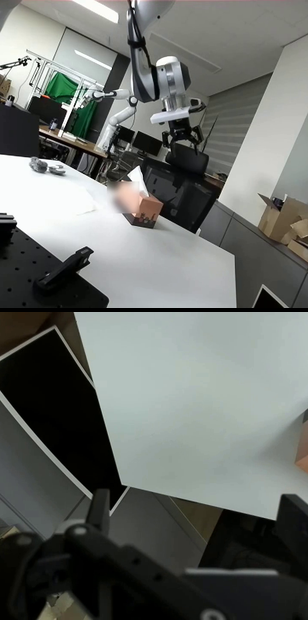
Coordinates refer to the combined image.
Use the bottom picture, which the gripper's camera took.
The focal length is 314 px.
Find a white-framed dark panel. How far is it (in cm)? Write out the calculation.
Position in the image: (49, 410)
Edge pixels: (15, 347), (119, 502)
Size in the image = sqrt((119 - 15)^2 + (502 - 347)^2) = 187 px
True size: about 80.0 cm
Distance from the camera = focal length * true size / size in the image = 314 * 80.0 / 187 = 134.3 cm
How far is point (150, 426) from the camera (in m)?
0.628
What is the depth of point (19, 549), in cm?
10.1
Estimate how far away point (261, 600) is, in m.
0.085
